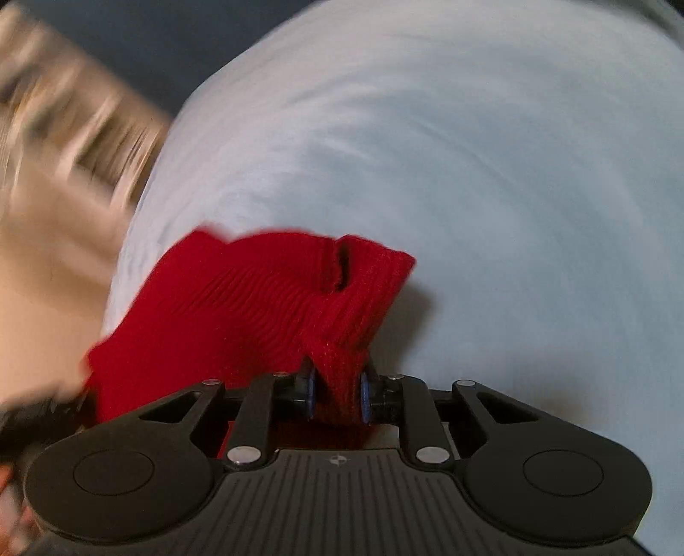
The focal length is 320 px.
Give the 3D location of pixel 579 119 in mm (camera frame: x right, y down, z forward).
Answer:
(188, -131, 173)

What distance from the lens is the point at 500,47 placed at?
9.77 inches

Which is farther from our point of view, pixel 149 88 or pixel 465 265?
pixel 149 88

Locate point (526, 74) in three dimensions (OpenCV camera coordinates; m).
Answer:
(0.178, -0.203, 0.217)

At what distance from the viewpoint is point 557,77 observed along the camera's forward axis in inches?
7.71

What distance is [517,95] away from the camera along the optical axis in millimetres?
214

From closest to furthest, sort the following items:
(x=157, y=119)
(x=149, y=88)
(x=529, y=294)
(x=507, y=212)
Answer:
(x=529, y=294) → (x=507, y=212) → (x=149, y=88) → (x=157, y=119)

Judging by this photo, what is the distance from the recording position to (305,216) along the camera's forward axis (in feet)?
0.953

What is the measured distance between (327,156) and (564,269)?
24.8cm

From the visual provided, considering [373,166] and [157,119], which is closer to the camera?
[373,166]

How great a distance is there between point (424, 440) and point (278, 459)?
3.1 centimetres

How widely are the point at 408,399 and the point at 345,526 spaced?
1.90 inches

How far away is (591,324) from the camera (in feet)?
0.439

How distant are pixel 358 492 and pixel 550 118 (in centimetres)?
27.7

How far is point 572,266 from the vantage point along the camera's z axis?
15.1cm

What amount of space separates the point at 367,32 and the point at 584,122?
436 millimetres

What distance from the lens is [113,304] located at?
1.604 ft

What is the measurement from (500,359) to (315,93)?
0.415 metres

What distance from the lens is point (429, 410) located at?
0.251ft

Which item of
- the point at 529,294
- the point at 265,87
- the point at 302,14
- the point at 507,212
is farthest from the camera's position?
the point at 302,14

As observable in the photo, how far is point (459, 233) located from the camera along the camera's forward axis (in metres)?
0.201

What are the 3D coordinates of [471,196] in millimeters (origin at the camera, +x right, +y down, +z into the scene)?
(93, -64, 206)

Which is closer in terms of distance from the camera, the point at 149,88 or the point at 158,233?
the point at 158,233
